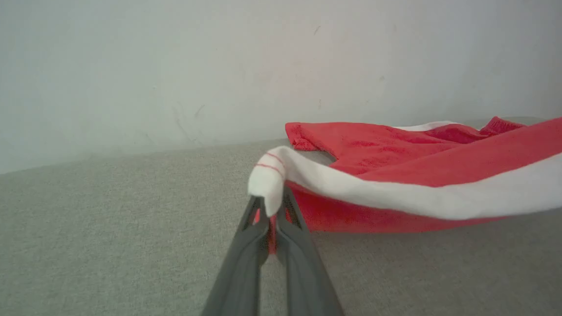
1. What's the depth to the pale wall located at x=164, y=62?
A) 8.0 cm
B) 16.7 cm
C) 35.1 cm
C) 35.1 cm
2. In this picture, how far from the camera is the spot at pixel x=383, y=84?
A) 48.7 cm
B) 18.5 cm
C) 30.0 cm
A) 48.7 cm
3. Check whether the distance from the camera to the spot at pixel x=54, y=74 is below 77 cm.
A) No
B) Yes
B) Yes
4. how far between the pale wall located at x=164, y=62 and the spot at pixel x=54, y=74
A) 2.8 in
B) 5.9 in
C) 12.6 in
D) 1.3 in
B) 5.9 in
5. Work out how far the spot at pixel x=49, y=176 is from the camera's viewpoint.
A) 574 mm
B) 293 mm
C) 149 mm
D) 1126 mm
B) 293 mm
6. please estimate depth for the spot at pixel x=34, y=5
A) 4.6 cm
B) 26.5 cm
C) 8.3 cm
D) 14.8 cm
B) 26.5 cm
